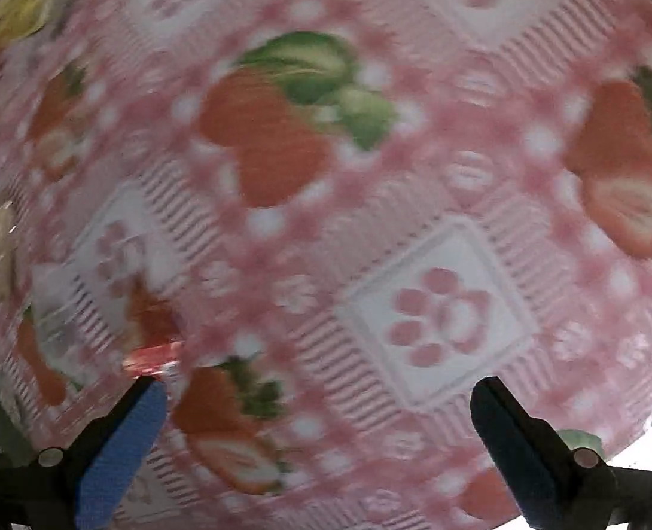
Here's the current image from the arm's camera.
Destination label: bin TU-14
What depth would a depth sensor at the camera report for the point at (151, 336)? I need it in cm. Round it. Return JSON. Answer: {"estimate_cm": 21}
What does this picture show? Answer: It shows a robot gripper over a pink checked cloth with a strawberry and paw-print pattern, with a few shiny items at the left.
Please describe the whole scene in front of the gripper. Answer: A pink and white checked cloth printed with strawberries and paw-print squares fills most of the view. Two dark gripper fingers reach in from the bottom corners, and the left one has a blue inner face. Some shiny, clear or wrapped items lie toward the left side, including one with a brownish and red look.
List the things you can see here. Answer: A patterned pink cloth, two dark gripper fingers, and some shiny wrapped or clear items on the left.
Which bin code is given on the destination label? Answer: The bin code is TU-14.
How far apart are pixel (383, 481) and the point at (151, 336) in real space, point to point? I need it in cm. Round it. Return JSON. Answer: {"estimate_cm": 17}
